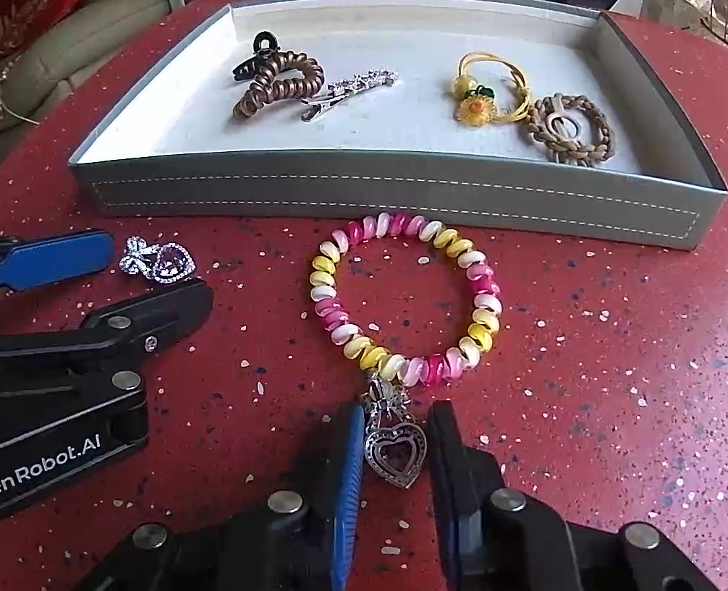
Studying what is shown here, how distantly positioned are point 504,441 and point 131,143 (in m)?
0.232

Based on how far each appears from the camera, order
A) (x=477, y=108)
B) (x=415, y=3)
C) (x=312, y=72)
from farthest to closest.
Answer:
(x=415, y=3) > (x=312, y=72) > (x=477, y=108)

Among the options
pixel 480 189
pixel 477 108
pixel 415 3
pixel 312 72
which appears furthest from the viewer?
pixel 415 3

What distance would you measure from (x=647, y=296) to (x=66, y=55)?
1057 millimetres

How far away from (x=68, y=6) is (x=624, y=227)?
148.6 centimetres

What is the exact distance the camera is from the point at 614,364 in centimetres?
13.3

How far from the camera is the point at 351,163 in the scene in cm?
15.2

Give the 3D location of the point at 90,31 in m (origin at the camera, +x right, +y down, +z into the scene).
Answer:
(-0.621, -0.589, 0.726)

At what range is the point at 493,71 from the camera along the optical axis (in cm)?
24.0

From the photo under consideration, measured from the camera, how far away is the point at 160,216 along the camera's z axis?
193 mm

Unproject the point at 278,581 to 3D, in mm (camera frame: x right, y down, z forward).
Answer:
(-14, 46, 61)

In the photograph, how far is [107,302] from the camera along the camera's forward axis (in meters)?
0.168

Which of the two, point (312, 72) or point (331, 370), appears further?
point (312, 72)

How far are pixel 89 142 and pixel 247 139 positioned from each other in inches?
3.29

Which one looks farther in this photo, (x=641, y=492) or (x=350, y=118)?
(x=350, y=118)

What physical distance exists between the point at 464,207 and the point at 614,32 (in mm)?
207

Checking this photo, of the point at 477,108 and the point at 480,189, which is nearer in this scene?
the point at 480,189

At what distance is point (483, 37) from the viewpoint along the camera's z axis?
0.907ft

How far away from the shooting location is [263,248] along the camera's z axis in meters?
0.175

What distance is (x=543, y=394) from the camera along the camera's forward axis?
130 mm

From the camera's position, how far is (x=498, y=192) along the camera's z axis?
0.153m

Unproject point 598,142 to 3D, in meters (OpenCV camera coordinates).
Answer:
(0.117, -0.078, 0.194)

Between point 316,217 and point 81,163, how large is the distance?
114mm
